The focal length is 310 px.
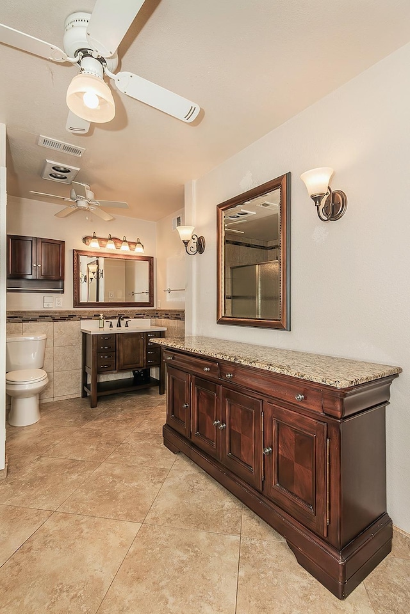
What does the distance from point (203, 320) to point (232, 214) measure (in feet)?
3.52

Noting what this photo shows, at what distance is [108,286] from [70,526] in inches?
124

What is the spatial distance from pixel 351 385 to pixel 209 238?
2079mm

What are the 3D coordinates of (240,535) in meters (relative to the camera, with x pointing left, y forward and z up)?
(-0.19, 1.65, -1.23)

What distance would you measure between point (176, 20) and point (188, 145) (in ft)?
3.63

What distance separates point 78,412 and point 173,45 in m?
3.49

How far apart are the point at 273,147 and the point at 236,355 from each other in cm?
160

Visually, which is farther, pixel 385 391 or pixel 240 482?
pixel 240 482

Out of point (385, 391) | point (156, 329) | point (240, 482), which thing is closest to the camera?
point (385, 391)

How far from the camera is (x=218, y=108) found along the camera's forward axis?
6.78 ft

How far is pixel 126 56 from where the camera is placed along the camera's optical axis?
163cm

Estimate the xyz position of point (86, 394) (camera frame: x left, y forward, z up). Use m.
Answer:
(1.62, 4.17, -1.19)

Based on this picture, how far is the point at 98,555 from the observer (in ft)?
4.95

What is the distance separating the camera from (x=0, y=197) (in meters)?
2.21

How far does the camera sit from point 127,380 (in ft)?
14.6

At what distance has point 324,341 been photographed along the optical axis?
1.95 m

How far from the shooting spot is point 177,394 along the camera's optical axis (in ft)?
8.24

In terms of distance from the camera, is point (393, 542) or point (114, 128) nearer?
point (393, 542)

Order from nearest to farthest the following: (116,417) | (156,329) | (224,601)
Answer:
(224,601) < (116,417) < (156,329)

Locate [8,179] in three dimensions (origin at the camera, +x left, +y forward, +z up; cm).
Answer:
(209, 325, 136)

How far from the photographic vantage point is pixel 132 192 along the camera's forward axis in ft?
11.9

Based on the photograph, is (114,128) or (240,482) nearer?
(240,482)

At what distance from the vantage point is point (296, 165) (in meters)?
2.14
